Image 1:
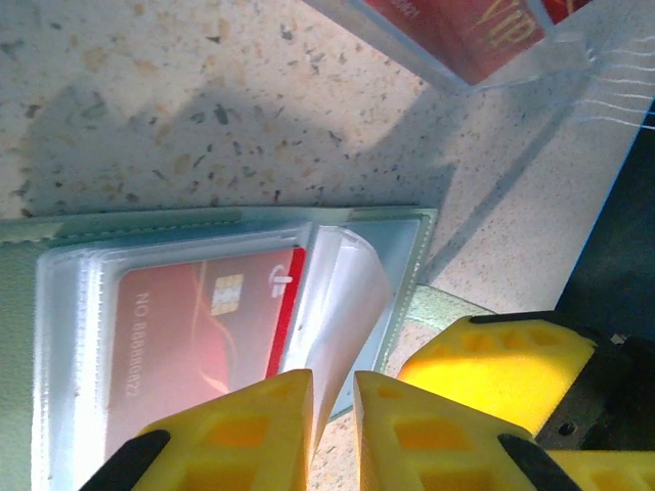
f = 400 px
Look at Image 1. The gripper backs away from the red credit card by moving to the right.
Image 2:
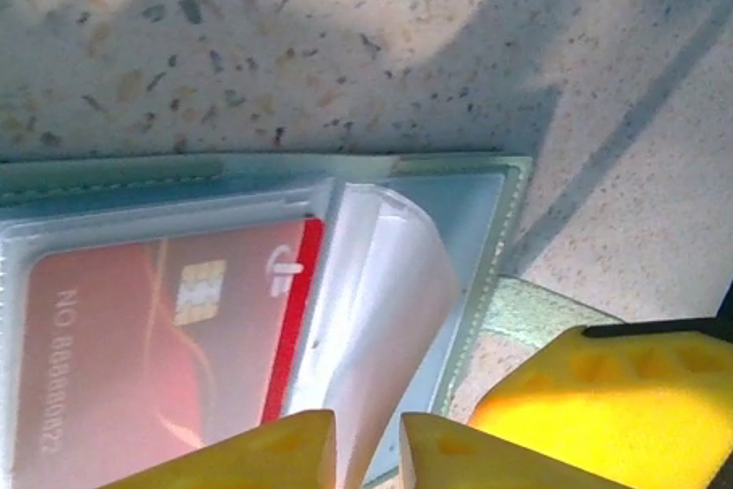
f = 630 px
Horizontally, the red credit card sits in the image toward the left.
